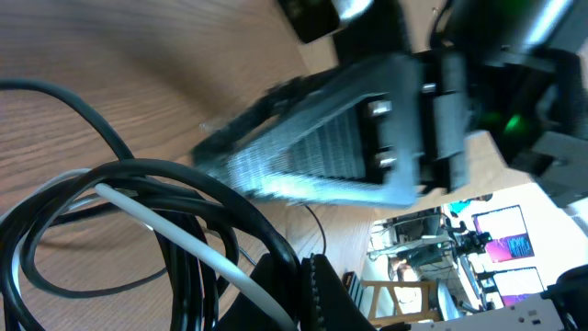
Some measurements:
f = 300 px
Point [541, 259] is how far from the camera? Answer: 265.0 cm
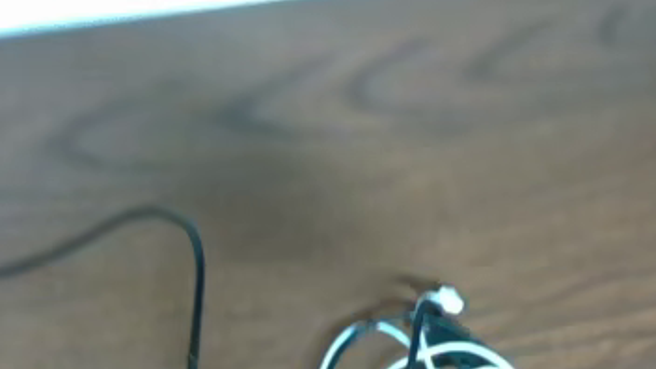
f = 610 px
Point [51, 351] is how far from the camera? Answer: 36.6 cm
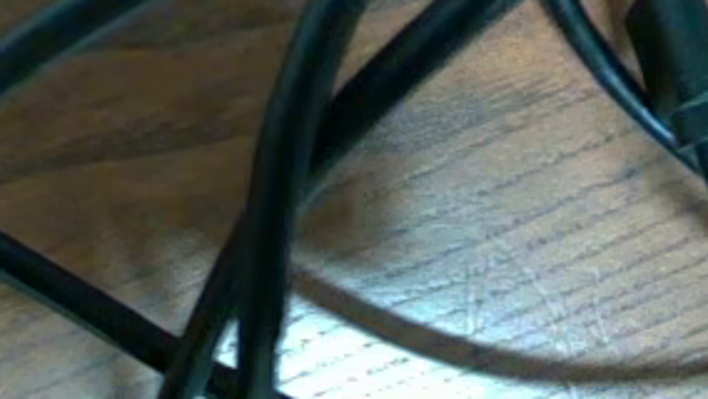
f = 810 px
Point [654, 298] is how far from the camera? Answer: 13.8 cm
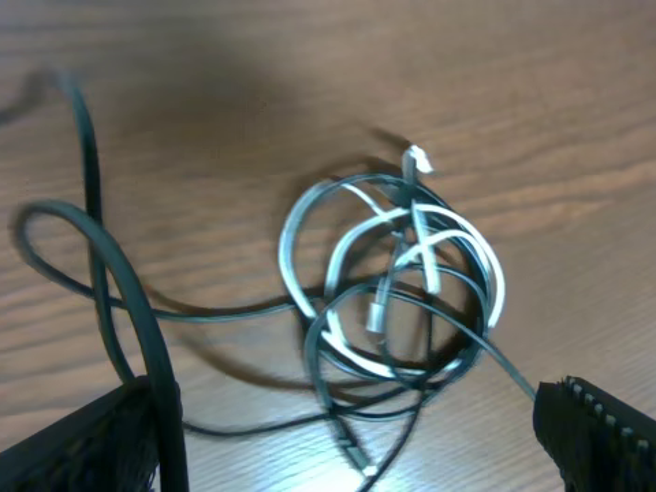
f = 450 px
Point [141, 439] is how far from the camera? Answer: 7.9 cm
